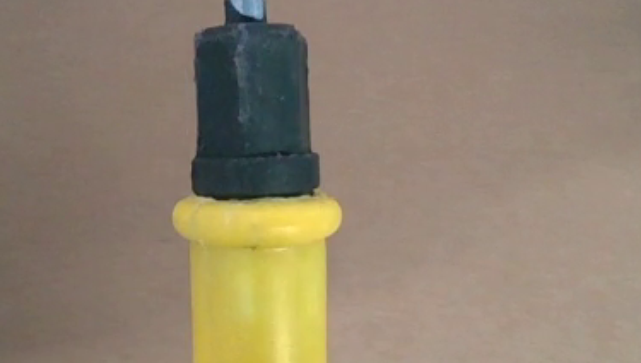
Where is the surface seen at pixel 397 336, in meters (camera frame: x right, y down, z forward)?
(0.017, 0.036, 0.174)

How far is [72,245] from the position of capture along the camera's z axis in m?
0.16

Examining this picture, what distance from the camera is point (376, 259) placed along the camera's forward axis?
0.17m

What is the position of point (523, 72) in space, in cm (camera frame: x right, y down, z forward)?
(4.9, -2.6, 18.6)

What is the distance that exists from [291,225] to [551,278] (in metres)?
0.12

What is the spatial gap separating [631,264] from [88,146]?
13.6 cm

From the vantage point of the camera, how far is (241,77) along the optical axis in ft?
0.26

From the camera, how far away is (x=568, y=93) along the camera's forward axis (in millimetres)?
189

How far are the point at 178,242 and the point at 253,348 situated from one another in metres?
0.10

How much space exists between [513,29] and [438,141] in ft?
0.11

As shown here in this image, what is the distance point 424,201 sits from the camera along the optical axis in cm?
17.8

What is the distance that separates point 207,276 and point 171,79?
0.10 meters

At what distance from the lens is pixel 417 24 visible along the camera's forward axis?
180 mm

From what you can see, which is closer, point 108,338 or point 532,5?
point 108,338

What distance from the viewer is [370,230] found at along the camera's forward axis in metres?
0.17

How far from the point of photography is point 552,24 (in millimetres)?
189

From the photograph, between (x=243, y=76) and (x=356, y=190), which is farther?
(x=356, y=190)

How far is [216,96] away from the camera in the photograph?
8.1 centimetres

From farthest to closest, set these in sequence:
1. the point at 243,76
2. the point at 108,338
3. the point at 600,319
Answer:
the point at 600,319 > the point at 108,338 > the point at 243,76

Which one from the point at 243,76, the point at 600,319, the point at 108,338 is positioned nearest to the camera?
the point at 243,76

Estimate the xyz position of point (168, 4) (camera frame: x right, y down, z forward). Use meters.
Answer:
(-0.036, -0.041, 0.173)
